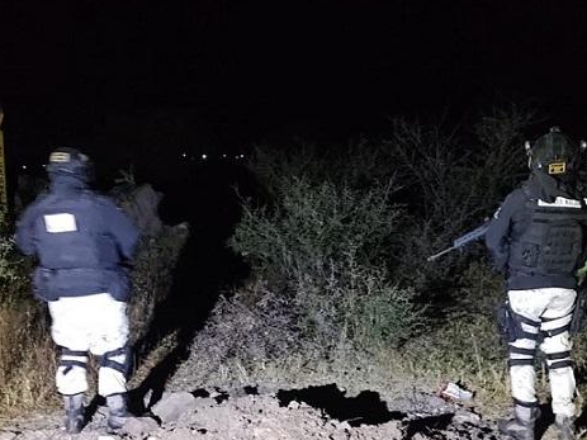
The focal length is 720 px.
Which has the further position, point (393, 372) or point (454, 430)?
point (393, 372)

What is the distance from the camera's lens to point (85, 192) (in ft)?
15.7

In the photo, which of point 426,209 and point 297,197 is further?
point 426,209

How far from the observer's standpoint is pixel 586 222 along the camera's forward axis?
4621mm

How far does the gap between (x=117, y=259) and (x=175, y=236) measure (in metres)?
5.31

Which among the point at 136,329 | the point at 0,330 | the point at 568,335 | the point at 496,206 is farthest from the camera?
the point at 496,206

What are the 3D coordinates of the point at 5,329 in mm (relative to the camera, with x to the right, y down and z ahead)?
(-2311, 877, 5767)

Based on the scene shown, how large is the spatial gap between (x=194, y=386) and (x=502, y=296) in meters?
3.27

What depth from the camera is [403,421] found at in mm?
4856

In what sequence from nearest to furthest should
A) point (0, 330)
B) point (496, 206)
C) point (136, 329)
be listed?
point (0, 330) → point (136, 329) → point (496, 206)

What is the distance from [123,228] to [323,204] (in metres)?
2.83

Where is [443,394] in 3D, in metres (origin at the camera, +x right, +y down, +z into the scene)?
(1.17, 1.37, 5.60)

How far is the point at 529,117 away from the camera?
9038mm

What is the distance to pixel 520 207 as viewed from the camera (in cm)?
461

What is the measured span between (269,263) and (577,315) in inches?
152

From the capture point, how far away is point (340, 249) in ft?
23.7

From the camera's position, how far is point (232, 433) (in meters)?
4.37

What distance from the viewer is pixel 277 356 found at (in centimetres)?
635

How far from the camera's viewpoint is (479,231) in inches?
199

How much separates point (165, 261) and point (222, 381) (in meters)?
3.61

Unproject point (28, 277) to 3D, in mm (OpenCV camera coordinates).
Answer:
(-2420, 522, 6566)

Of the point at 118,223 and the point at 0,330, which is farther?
the point at 0,330

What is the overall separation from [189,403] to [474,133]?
277 inches
